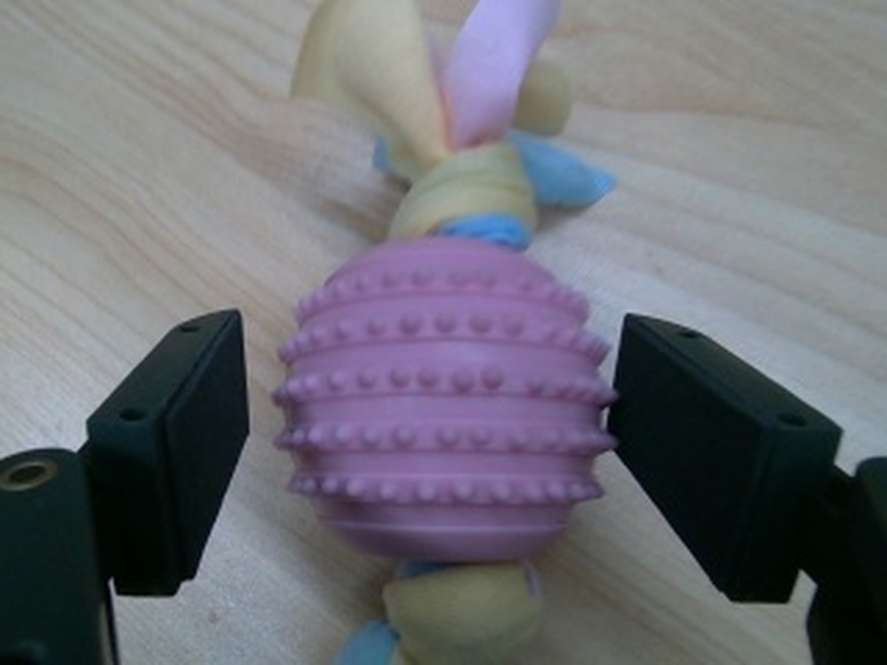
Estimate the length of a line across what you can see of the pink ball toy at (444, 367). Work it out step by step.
True size ≈ 4.0 cm
Edges: (444, 239), (444, 558)
Apparent size = 558 − 239 = 319 px
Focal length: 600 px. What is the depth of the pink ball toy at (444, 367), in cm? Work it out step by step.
Distance from the camera = focal length × true size ÷ apparent size = 600 × 4.0 ÷ 319 = 7.5 cm
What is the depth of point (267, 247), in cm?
14.6
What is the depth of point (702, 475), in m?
0.076
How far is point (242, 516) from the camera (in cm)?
13.0
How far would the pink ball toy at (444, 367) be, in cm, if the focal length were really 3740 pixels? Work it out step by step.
Distance from the camera = focal length × true size ÷ apparent size = 3740 × 4.0 ÷ 319 = 46.9 cm
